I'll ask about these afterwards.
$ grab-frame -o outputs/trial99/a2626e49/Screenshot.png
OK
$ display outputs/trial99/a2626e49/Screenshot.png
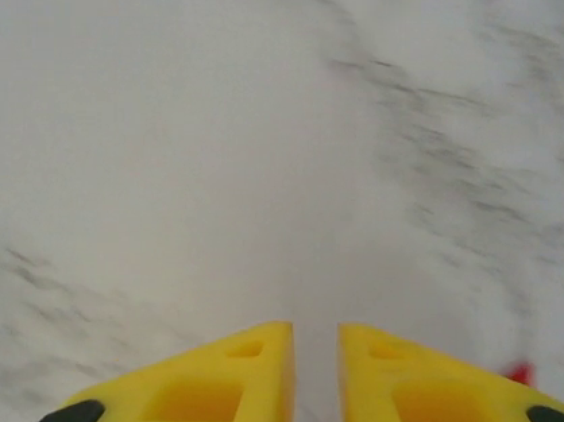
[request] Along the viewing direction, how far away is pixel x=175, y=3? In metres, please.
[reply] Approx. 0.105 m.
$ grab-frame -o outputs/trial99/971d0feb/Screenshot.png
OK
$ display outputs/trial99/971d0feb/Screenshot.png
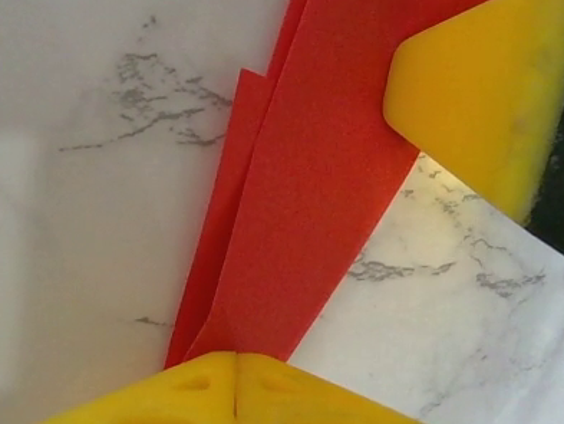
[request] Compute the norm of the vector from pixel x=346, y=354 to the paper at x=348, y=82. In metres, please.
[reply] Approx. 0.053 m.
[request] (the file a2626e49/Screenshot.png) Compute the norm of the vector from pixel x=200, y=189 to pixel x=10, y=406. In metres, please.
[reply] Approx. 0.052 m.
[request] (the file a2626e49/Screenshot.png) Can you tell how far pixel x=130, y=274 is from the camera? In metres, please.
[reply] Approx. 0.107 m.
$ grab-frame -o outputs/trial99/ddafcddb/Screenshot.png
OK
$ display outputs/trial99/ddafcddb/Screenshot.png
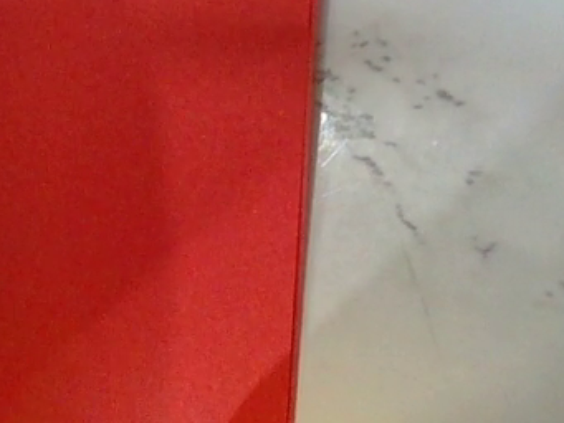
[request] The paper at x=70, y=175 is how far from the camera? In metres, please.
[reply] Approx. 0.094 m.
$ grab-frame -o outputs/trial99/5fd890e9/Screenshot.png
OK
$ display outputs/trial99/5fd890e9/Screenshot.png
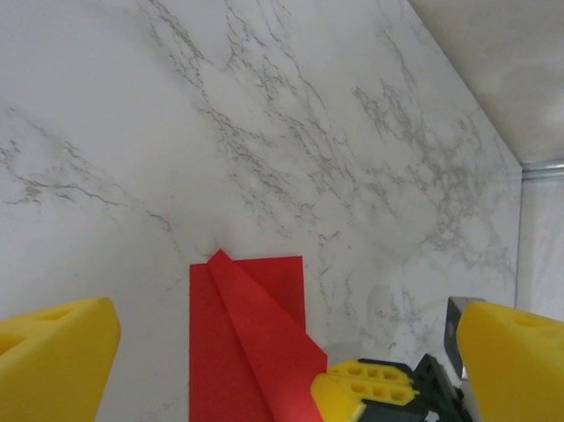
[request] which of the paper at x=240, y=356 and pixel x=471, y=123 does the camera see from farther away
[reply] Pixel x=471, y=123.
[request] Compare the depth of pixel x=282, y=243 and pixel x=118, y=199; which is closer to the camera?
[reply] Pixel x=118, y=199.
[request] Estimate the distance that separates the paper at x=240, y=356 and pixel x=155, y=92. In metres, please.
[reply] Approx. 0.177 m.
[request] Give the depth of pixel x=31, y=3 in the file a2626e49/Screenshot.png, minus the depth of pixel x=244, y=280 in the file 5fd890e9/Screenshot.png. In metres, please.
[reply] -0.145 m.
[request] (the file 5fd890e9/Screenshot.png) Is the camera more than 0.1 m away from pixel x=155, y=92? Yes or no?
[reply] Yes.
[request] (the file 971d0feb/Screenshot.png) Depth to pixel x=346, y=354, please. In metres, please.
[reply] Approx. 0.114 m.
